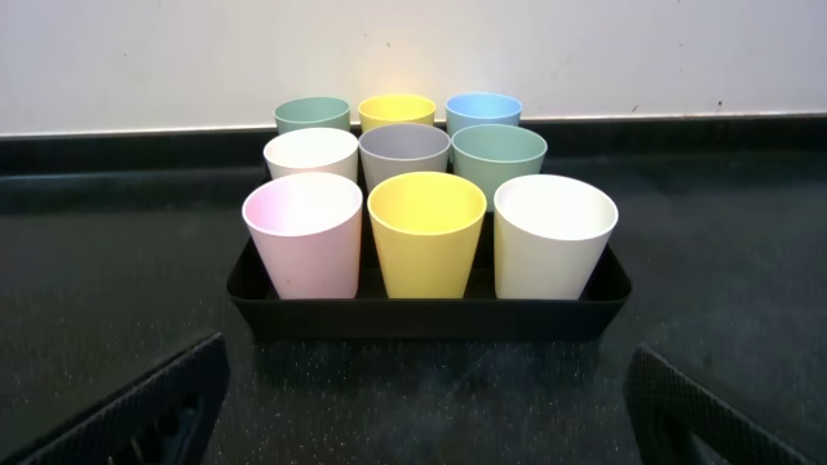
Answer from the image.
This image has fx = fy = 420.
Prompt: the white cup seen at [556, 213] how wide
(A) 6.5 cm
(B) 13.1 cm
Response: A

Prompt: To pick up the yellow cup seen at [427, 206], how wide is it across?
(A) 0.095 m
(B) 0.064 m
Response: B

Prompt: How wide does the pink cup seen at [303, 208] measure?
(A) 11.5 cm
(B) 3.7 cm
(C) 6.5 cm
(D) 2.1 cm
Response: C

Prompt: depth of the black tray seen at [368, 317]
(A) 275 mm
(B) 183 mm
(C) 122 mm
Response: A

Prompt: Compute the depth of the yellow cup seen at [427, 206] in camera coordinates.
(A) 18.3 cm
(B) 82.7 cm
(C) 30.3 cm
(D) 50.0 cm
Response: C

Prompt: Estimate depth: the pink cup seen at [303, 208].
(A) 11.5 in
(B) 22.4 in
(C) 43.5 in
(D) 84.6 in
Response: A

